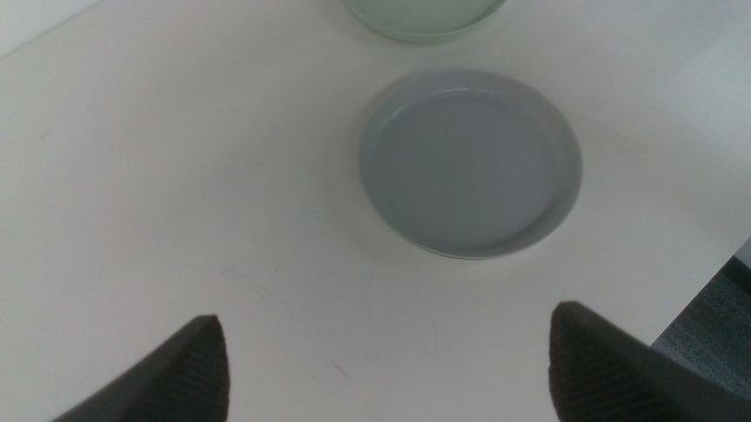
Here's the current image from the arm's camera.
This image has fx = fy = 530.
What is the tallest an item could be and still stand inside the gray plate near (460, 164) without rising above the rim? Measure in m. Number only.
0.011

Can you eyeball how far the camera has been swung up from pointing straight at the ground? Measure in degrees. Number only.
27

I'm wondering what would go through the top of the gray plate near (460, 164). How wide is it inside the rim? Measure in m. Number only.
0.170

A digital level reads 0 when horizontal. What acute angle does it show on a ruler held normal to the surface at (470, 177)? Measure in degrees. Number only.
89

